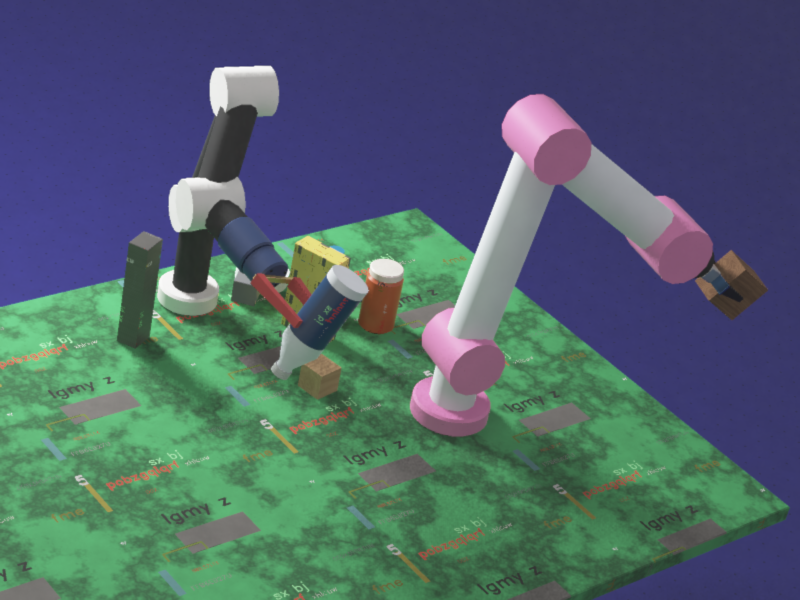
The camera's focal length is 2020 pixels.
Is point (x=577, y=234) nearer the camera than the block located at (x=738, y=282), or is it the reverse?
The block located at (x=738, y=282).
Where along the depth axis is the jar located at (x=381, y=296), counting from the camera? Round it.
3.5 meters.
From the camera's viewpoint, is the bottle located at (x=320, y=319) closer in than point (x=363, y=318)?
Yes.
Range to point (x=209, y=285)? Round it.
3.6 meters.
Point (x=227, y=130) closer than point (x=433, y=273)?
Yes.
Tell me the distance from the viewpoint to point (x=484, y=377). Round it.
3.3 meters.
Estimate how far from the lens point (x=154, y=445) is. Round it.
3.2 meters.
